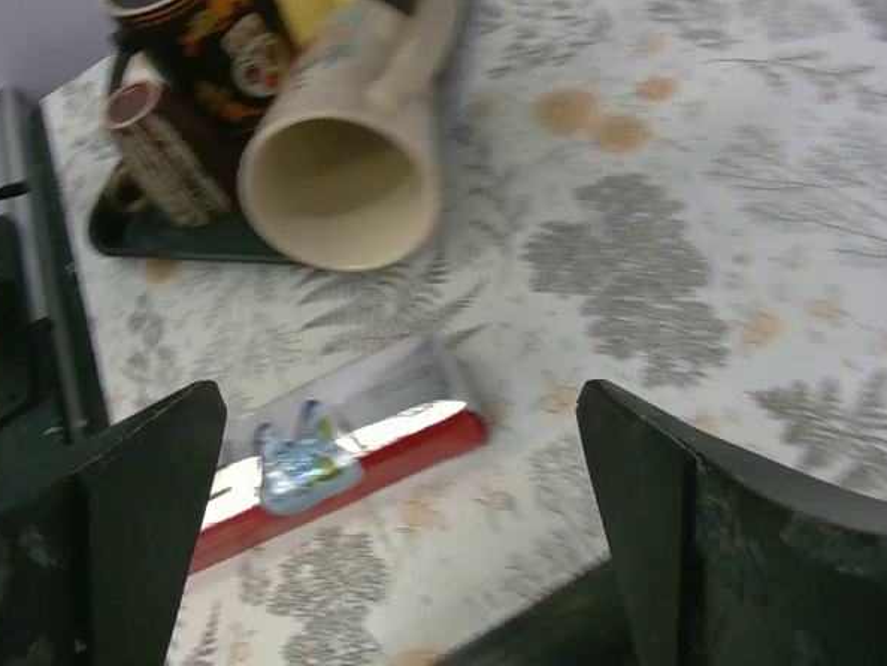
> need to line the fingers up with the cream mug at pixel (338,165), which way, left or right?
left
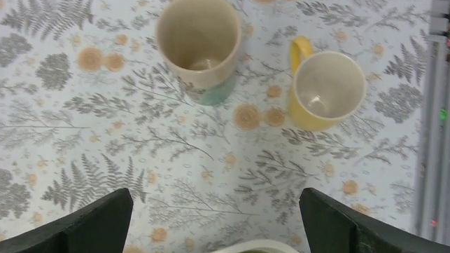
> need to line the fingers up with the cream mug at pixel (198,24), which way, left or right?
left
